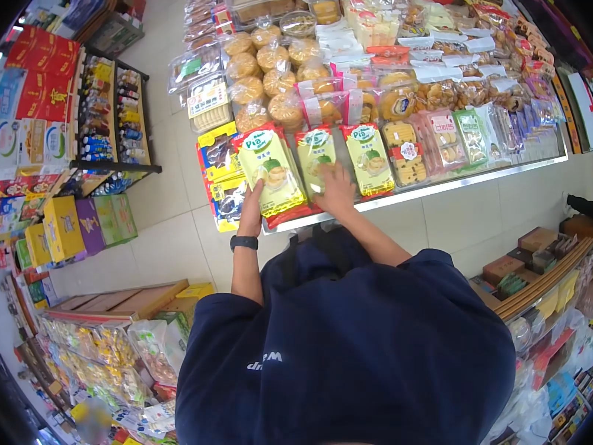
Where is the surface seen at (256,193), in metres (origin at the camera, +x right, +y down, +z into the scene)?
(-0.092, -0.068, 0.521)

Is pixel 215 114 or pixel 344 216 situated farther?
pixel 215 114

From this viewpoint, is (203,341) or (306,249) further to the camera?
(306,249)

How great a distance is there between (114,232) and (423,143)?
1995 millimetres

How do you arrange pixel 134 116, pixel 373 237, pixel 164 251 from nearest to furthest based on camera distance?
1. pixel 373 237
2. pixel 134 116
3. pixel 164 251

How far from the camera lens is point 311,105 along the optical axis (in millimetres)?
515

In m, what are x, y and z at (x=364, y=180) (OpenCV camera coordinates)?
(0.196, -0.123, 0.630)

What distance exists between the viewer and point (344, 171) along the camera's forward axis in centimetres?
59.9

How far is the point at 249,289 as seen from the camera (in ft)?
1.49

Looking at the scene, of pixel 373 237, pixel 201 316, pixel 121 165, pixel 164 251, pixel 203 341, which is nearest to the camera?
pixel 203 341

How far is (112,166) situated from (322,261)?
1435mm

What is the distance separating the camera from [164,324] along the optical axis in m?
0.95

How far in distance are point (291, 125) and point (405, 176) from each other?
1.168 feet

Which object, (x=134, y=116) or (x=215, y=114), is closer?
(x=215, y=114)

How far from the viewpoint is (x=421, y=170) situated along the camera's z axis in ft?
1.93

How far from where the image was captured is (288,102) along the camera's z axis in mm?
520

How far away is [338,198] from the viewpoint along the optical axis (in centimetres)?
55.1

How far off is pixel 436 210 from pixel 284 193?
4.571ft

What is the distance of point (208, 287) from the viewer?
159.2cm

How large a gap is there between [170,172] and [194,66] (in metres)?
1.14

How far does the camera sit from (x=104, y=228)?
1.26 m

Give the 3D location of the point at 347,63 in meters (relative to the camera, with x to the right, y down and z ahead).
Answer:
(0.143, -0.445, 0.510)

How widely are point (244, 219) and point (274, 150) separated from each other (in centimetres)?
17.6
